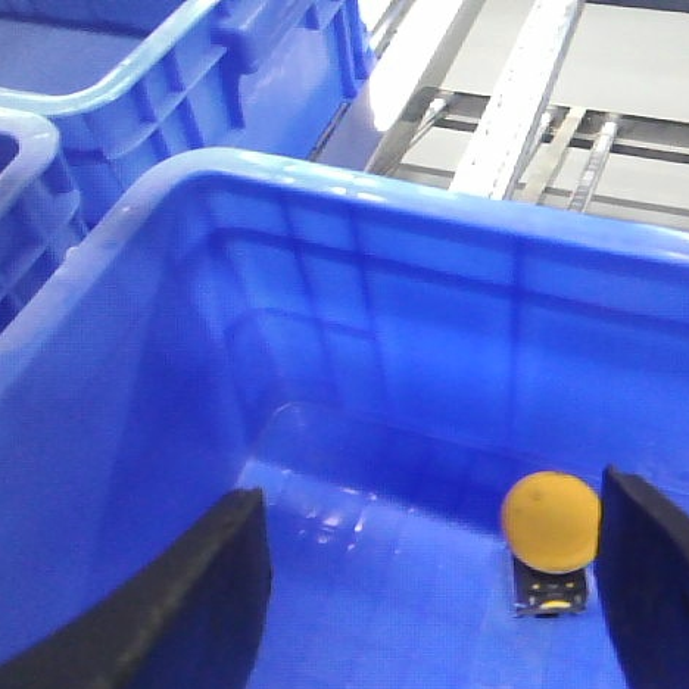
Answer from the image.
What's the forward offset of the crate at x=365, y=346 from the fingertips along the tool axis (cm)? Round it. ~21 cm
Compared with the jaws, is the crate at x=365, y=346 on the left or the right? left
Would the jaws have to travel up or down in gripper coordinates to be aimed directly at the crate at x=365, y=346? down
